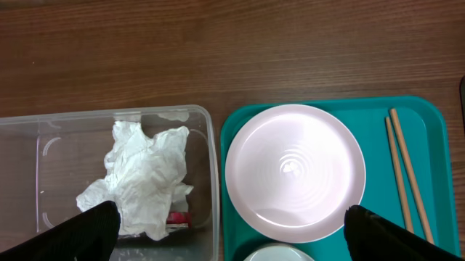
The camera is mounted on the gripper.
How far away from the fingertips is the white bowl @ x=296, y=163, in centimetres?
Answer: 25.9
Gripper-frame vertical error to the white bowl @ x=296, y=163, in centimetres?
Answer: down: 11.8
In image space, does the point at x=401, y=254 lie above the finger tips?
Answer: no
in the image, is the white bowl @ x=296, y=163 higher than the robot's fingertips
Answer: yes
